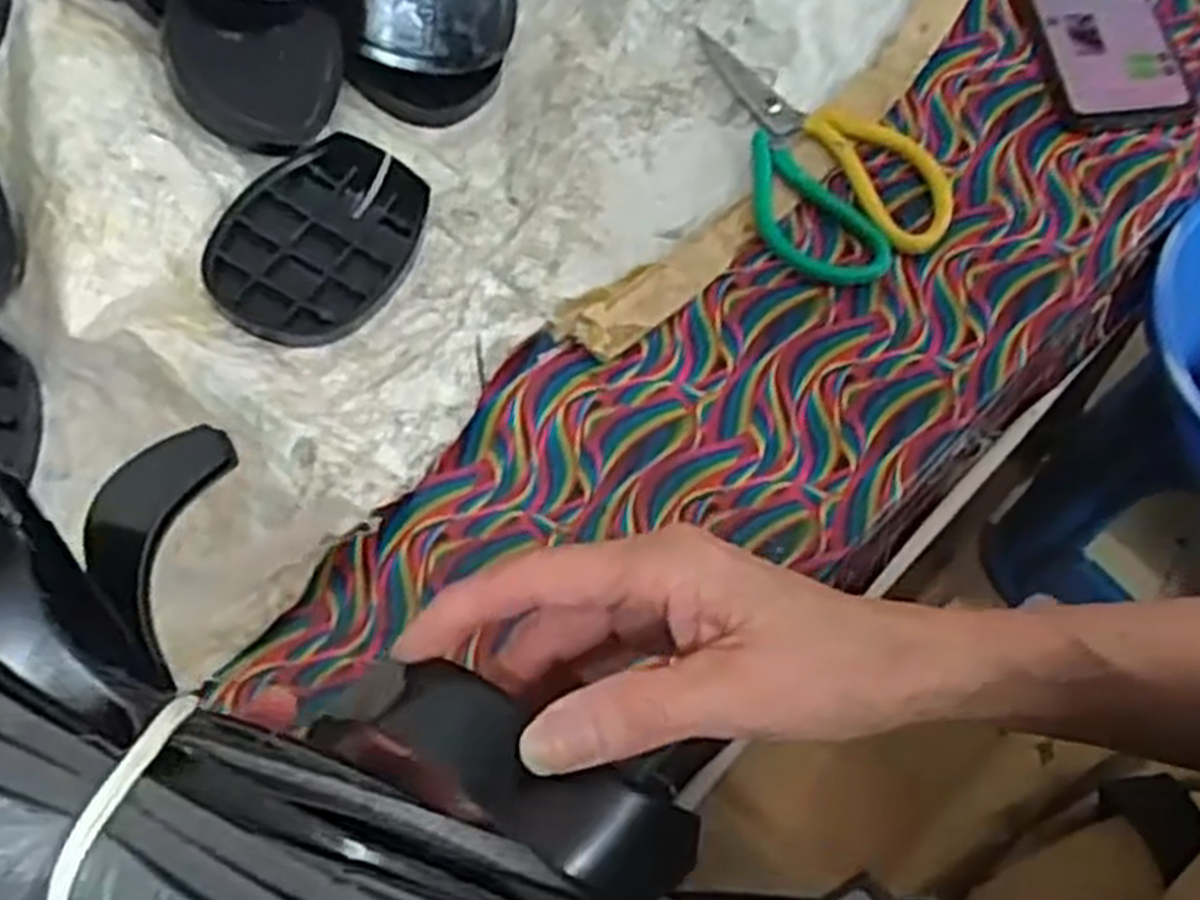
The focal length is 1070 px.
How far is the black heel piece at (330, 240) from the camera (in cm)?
54.4
